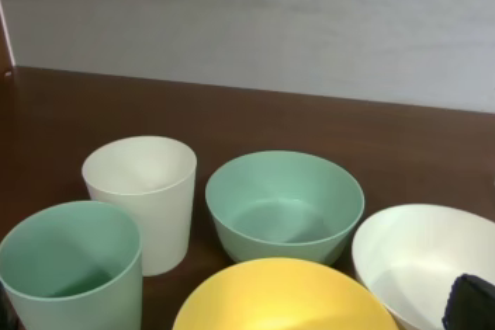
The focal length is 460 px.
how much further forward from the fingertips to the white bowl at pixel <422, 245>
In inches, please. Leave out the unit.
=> 8.0
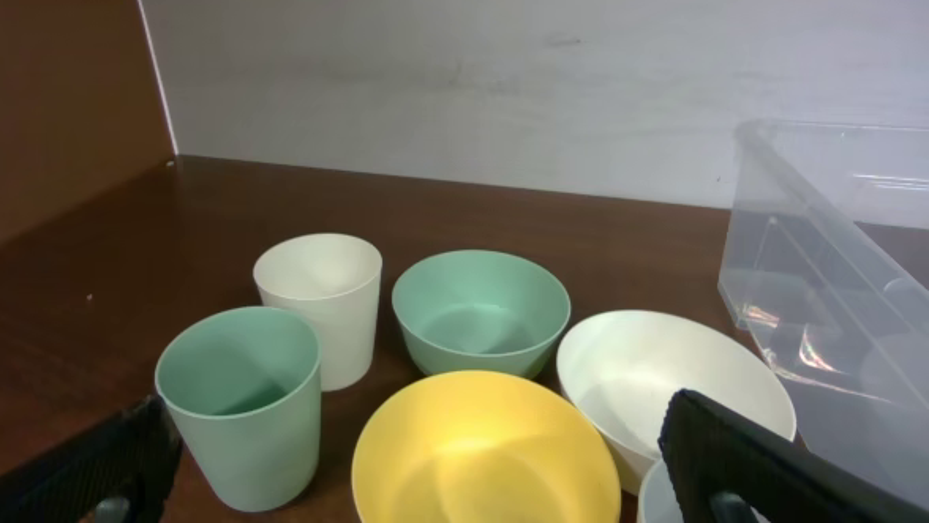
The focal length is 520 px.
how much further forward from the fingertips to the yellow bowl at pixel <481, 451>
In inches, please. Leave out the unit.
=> 5.3
